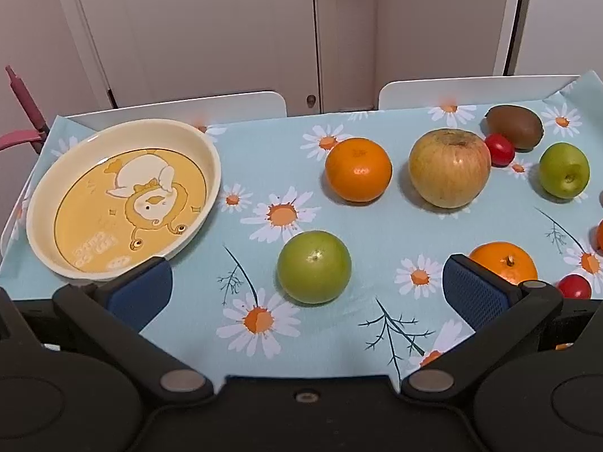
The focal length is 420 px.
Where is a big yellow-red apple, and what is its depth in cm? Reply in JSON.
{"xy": [450, 168], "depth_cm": 32.2}
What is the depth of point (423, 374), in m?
0.061
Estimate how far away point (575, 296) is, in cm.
26.0
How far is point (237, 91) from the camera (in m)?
1.443
